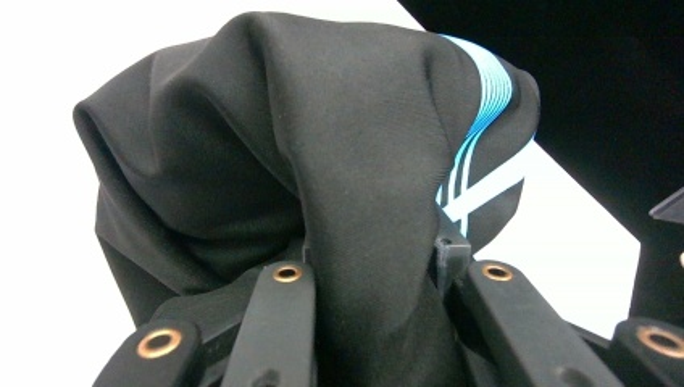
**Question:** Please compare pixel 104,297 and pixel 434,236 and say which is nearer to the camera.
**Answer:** pixel 434,236

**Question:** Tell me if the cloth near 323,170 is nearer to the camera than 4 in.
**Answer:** yes

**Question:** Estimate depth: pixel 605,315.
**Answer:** roughly 11.5 in

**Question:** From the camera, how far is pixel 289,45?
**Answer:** roughly 2.8 in

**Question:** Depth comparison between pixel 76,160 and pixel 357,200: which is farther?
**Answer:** pixel 76,160

